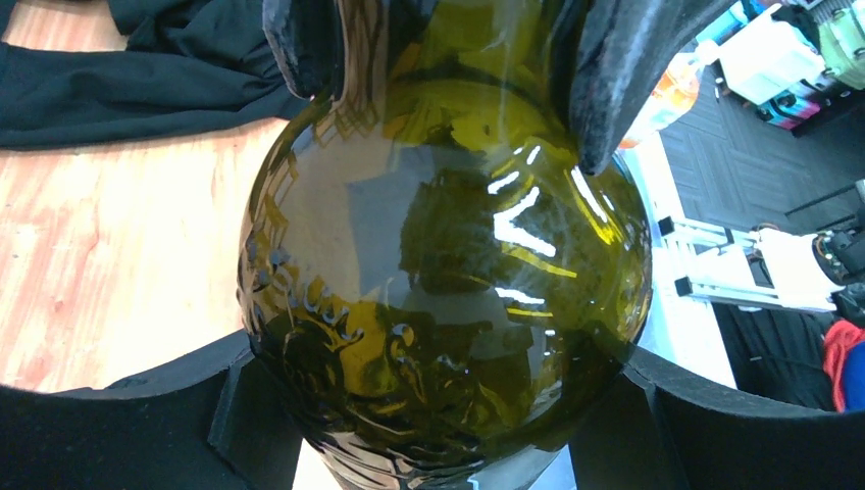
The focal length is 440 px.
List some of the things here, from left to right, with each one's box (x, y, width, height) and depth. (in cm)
black cloth: [0, 0, 306, 150]; 43.1 cm
black cloth: [713, 304, 122, 107]; 89.4 cm
white box: [719, 4, 106, 101]; 292.0 cm
red cloth: [823, 321, 42, 90]; 87.2 cm

